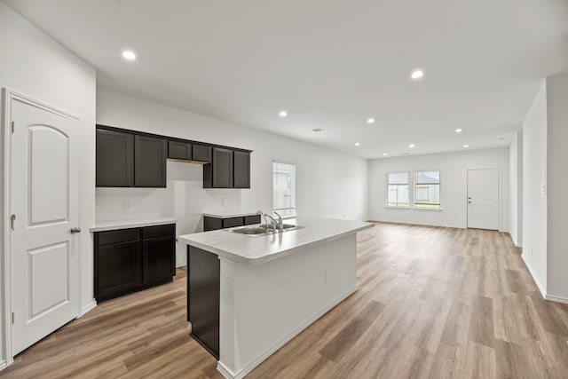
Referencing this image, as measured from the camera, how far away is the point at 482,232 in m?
7.83

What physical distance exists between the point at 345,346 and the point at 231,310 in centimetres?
108

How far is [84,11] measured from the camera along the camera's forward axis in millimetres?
1970

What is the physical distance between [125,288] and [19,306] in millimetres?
1147

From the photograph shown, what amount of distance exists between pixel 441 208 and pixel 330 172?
4.40m

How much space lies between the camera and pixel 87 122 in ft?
9.17

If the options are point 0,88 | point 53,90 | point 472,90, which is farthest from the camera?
point 472,90

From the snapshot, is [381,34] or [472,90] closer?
[381,34]

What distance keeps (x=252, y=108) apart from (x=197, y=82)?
1135 mm

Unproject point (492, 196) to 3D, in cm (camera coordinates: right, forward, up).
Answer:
(677, 809, -23)

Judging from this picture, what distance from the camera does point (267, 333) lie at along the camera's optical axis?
204cm

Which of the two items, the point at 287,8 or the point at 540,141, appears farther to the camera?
the point at 540,141

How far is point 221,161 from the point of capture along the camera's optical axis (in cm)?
460

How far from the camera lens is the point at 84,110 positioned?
2762 millimetres

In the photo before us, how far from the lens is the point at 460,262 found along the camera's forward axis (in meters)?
4.61

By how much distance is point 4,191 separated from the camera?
1.90 meters

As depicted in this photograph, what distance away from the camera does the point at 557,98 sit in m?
2.99

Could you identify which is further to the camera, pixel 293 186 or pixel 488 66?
pixel 293 186

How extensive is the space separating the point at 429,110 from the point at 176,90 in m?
4.08

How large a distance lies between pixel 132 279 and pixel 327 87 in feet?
11.7

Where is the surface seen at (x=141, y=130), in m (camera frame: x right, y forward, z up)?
(-2.15, 3.75, 0.88)

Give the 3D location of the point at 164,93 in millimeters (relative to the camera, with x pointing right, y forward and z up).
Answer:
(-1705, 3551, 1369)

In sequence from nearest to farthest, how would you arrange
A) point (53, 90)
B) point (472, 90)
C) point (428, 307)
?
point (53, 90) < point (428, 307) < point (472, 90)
